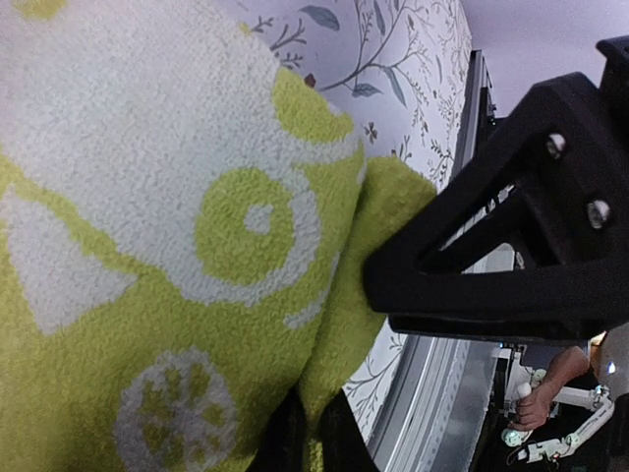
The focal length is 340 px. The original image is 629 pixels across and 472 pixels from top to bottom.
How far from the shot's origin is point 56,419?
4.1cm

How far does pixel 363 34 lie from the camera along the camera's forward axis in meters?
0.14

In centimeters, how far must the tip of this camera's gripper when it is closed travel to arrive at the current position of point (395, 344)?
8.7

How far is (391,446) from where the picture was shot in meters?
0.18

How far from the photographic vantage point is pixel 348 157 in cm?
8.8

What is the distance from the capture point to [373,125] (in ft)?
0.48

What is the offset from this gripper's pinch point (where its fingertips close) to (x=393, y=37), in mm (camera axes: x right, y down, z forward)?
(48, -165, 77)

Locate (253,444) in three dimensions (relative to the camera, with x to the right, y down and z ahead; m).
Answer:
(-0.016, 0.058, 0.078)

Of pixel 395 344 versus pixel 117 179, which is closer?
pixel 117 179

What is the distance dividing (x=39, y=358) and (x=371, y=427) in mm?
157

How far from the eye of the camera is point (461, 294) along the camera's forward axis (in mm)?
74

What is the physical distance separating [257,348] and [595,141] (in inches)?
3.88

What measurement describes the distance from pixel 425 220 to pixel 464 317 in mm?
27

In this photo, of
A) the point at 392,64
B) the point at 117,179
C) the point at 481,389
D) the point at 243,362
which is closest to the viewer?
the point at 117,179

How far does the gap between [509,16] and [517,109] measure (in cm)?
51.2

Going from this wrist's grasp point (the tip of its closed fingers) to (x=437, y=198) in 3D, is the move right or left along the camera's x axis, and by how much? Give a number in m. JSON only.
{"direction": "right", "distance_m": 0.033}

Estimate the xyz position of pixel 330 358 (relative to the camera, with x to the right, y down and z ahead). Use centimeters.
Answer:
(0.5, 3.3, 8.4)

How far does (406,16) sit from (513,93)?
482 mm

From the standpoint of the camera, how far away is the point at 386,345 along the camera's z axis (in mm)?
159

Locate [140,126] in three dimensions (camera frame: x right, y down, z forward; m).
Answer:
(-0.032, -0.019, 0.054)

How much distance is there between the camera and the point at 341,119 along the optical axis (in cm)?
8.4

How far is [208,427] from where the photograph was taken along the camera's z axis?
0.221 feet

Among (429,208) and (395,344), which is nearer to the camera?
(429,208)

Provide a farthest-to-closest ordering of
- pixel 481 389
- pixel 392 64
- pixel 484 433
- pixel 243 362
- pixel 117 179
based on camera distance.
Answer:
pixel 484 433, pixel 481 389, pixel 392 64, pixel 243 362, pixel 117 179

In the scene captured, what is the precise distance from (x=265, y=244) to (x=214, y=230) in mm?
13

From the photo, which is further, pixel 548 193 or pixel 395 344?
pixel 395 344

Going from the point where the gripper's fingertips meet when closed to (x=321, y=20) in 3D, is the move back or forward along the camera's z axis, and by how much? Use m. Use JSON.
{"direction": "forward", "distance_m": 0.023}
